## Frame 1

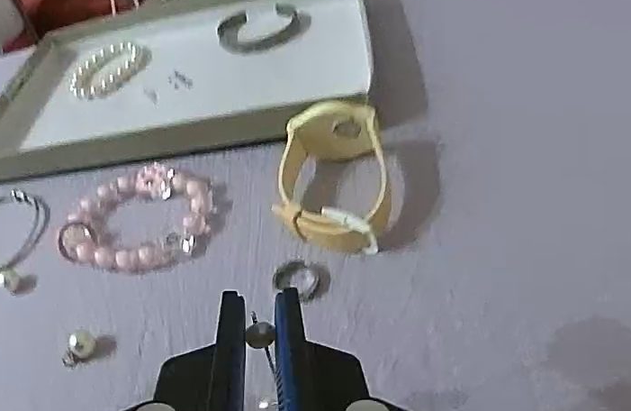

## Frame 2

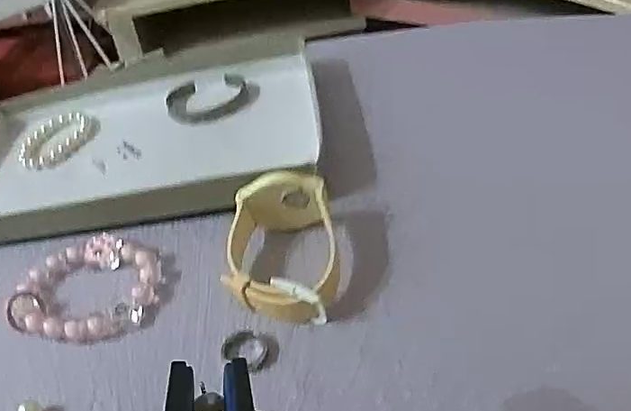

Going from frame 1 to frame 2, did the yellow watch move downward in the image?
Yes
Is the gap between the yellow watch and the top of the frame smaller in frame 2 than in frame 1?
No
